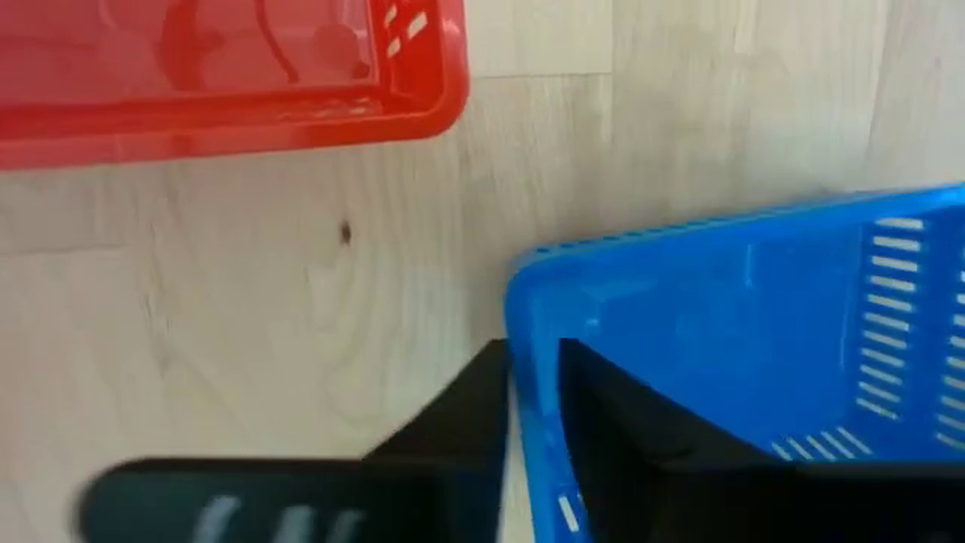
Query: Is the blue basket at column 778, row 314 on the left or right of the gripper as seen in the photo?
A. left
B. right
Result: B
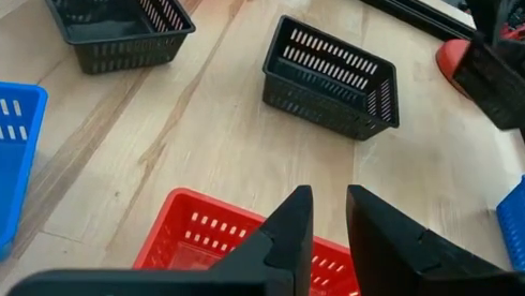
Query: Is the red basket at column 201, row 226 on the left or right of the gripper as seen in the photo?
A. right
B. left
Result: B
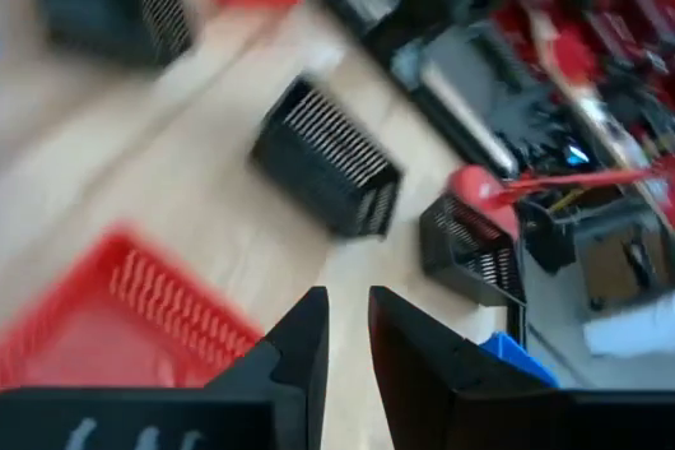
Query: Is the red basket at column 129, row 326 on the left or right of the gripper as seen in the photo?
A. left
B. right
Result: A
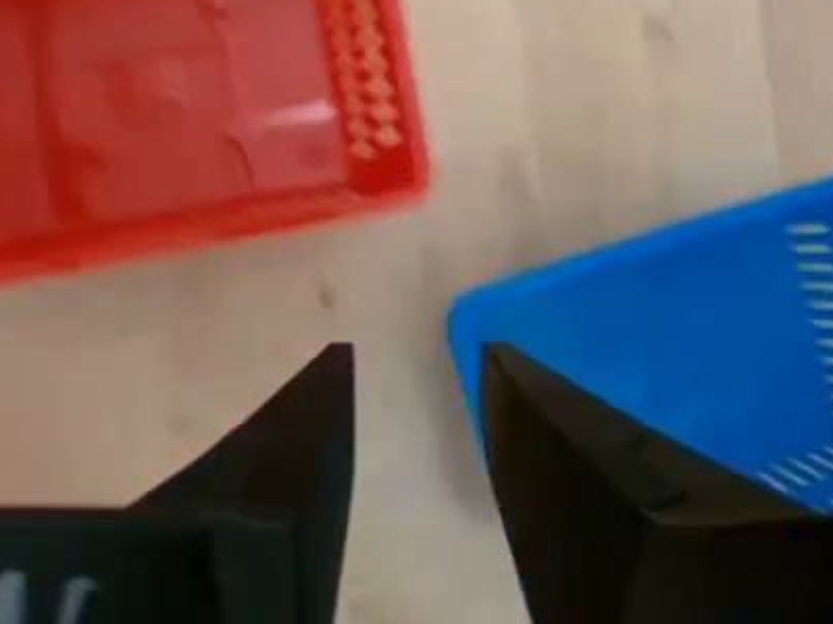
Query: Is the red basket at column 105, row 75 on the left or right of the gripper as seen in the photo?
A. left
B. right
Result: A
